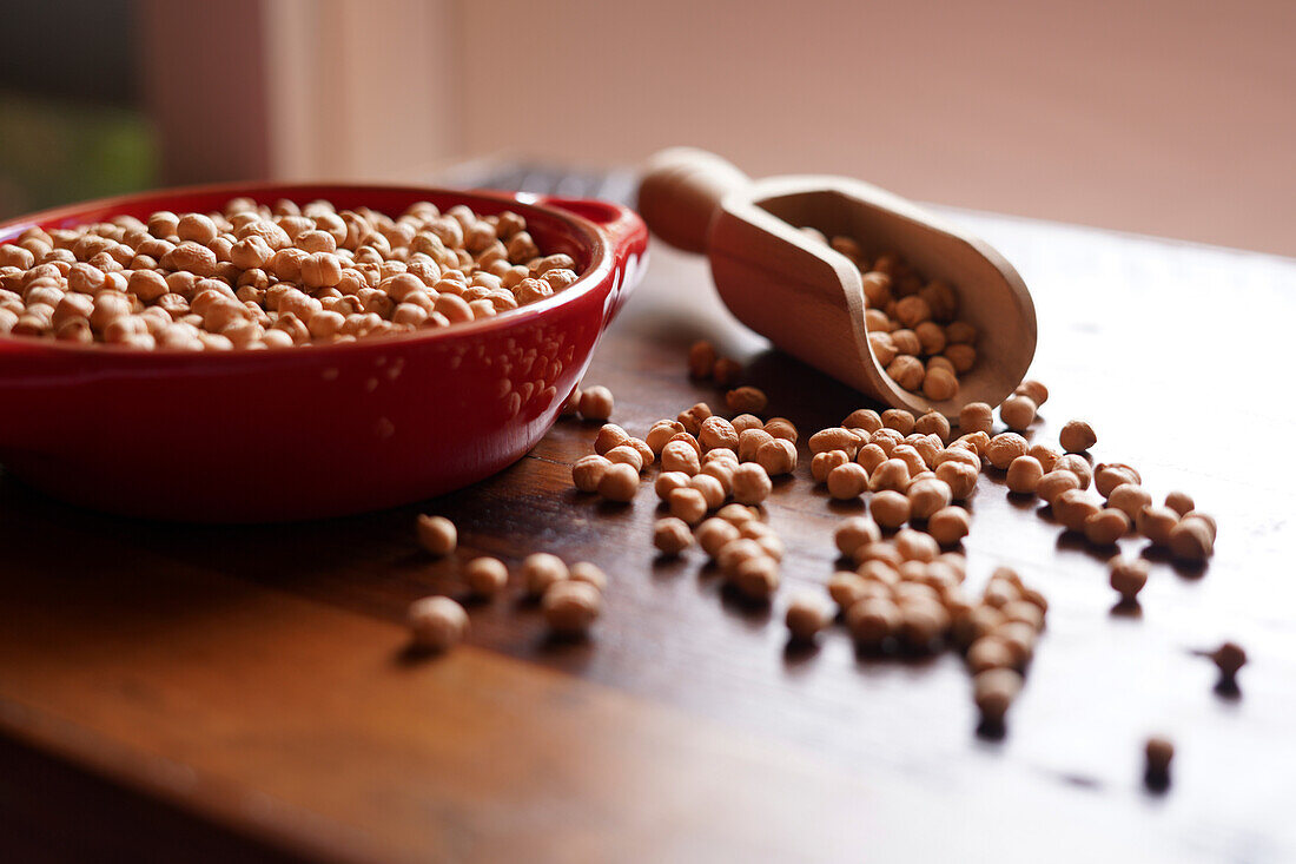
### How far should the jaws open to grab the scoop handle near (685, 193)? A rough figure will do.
27mm.

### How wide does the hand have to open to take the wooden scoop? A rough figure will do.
51mm.

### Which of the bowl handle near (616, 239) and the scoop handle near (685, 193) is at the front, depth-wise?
The bowl handle.

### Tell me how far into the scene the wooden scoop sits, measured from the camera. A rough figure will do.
466mm.

